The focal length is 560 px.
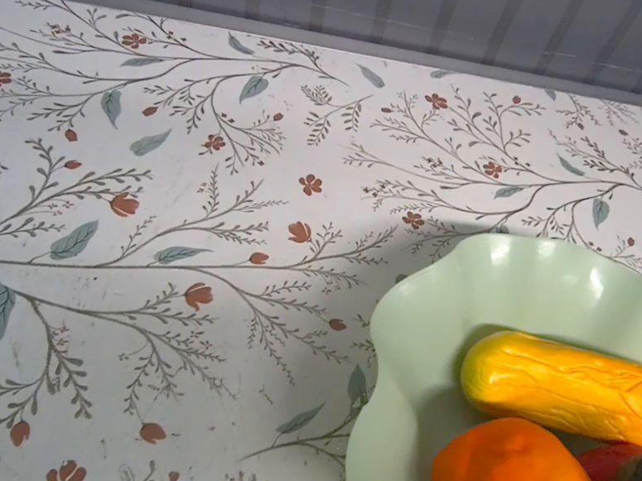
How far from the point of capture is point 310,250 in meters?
0.353

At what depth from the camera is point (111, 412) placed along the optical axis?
281 mm

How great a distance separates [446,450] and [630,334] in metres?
0.139

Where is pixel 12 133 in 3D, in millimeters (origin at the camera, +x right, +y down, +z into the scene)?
(-187, -61, 366)

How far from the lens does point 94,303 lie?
12.27 inches

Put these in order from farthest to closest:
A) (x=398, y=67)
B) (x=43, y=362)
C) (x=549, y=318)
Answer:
1. (x=398, y=67)
2. (x=549, y=318)
3. (x=43, y=362)

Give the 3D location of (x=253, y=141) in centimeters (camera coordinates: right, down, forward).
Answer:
(-4.5, -6.4, 39.7)

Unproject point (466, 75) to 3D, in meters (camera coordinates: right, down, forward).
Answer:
(0.131, -0.136, 0.485)

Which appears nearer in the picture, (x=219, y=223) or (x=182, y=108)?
(x=219, y=223)

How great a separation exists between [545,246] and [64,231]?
0.898 feet

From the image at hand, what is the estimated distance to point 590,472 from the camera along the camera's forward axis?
0.265 metres

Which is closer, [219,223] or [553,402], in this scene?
[553,402]

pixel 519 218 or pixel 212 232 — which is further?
pixel 519 218

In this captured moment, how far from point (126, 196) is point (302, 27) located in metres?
0.246

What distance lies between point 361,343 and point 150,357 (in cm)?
11.4

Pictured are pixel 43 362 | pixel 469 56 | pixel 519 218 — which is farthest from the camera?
pixel 469 56

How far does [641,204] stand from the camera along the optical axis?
431 mm

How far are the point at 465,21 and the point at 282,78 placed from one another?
18.9 cm

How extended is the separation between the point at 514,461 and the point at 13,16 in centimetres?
42.8

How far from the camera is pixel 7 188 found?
13.56 inches

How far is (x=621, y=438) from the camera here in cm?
27.3

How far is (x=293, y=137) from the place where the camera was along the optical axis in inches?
15.97

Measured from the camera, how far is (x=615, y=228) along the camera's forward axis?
0.411 m
